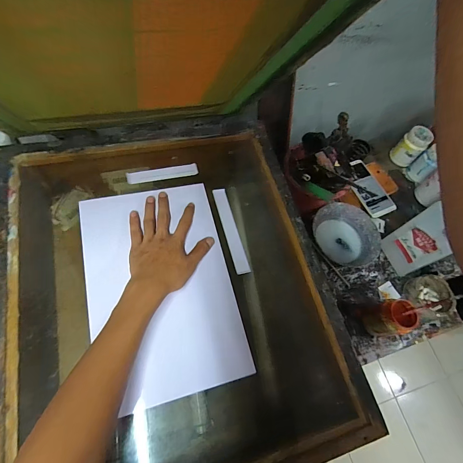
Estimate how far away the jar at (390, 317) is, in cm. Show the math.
Edge pixels: (361, 319), (419, 316)
Physical size ≈ 11.5 cm
Apparent size = √((419 − 361)² + (319 − 316)²) = 58 px
Focal length ≈ 290 px
Distance = focal length × physical size ÷ apparent size = 290 × 11.5 ÷ 58 = 57.5 cm
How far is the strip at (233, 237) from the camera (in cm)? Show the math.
Edge pixels: (216, 189), (244, 273)
Physical size ≈ 15.6 cm
Apparent size = √((244 − 216)² + (273 − 189)²) = 89 px
Distance = focal length × physical size ÷ apparent size = 290 × 15.6 ÷ 89 = 50.8 cm
